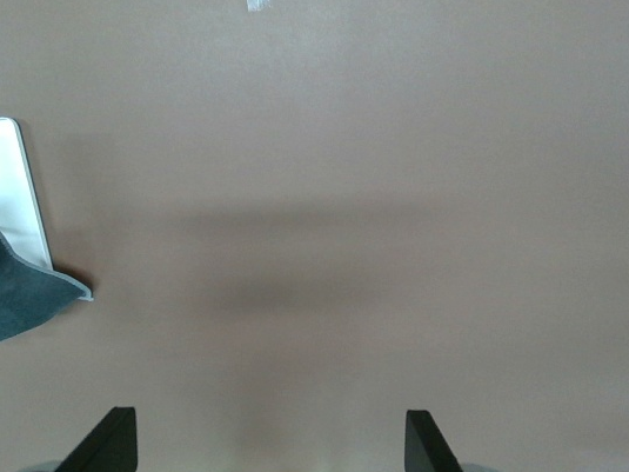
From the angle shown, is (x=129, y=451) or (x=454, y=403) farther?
(x=454, y=403)

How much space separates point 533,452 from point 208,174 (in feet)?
1.949

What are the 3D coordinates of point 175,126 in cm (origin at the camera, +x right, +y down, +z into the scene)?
(-15.5, -12.2, 50.6)

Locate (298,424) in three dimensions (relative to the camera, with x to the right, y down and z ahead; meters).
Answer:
(-0.023, 0.261, 0.625)

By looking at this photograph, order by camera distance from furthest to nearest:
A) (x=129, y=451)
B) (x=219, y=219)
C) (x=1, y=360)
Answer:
1. (x=1, y=360)
2. (x=219, y=219)
3. (x=129, y=451)

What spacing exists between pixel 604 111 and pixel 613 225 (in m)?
0.138

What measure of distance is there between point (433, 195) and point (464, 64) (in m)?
0.147

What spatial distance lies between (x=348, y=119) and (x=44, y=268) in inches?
14.93

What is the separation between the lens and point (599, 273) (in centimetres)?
57.6

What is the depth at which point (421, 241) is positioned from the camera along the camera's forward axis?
55.5cm

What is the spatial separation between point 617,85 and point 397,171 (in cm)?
25.7

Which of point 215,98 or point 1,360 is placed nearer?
point 215,98

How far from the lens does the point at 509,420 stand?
25.03 inches

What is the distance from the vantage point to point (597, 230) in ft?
1.836

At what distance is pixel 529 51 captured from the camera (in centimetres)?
49.8

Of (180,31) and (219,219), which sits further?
(219,219)

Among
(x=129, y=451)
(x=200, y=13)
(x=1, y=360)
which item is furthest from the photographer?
(x=1, y=360)

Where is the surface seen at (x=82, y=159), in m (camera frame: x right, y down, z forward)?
(-0.264, -0.087, 0.512)

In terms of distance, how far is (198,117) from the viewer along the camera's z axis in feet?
1.654

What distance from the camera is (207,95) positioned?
19.60 inches

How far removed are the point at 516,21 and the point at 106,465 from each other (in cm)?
54.0

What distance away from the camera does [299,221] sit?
0.542 m

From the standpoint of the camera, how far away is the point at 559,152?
53.1 cm
